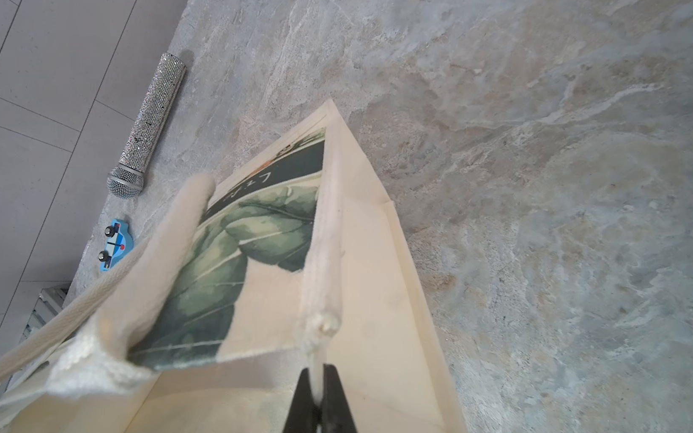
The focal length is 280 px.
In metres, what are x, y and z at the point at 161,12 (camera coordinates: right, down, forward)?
(-0.371, -0.382, 0.528)

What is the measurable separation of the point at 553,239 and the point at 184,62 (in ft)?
1.961

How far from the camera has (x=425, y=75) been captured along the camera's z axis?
0.354 m

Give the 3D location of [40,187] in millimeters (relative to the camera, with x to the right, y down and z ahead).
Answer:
(-545, -48, 446)

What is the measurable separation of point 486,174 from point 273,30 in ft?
1.201

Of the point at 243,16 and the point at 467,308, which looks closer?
the point at 467,308

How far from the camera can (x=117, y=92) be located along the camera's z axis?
1.657 feet

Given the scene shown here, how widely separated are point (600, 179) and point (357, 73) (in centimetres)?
27.8

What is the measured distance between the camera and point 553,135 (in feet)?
1.011

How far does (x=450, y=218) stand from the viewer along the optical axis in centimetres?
32.1

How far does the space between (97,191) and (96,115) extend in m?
0.140

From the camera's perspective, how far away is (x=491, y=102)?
329mm

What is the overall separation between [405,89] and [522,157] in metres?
0.147

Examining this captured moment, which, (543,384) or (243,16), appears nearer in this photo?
(543,384)

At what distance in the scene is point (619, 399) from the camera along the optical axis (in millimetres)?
264

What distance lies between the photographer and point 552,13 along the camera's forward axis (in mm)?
326

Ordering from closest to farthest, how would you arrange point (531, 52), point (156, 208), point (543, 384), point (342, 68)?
1. point (543, 384)
2. point (531, 52)
3. point (342, 68)
4. point (156, 208)

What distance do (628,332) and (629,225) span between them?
8.6 cm

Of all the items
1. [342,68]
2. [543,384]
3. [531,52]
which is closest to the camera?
[543,384]

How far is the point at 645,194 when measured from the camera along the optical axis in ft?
0.925

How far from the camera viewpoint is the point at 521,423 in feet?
0.911

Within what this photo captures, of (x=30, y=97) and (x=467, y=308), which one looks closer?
(x=467, y=308)

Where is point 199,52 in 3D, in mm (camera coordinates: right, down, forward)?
(-262, -271, 475)
